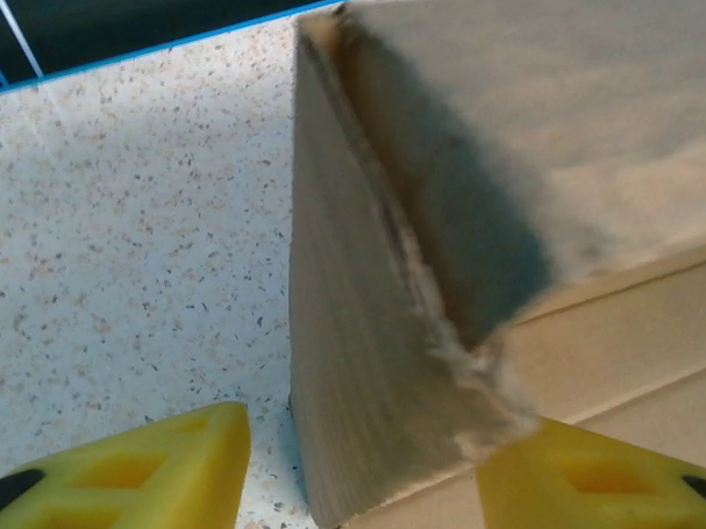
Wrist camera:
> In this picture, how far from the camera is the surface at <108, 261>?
Depth: 8.0 in.
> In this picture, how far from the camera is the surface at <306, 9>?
Depth: 12.4 in.
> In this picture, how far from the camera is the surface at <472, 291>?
Depth: 1.5 in.
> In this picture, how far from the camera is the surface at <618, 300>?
Depth: 8.8 in.
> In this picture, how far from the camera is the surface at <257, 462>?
Depth: 6.9 in.
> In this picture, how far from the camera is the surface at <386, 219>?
Depth: 1.7 in.
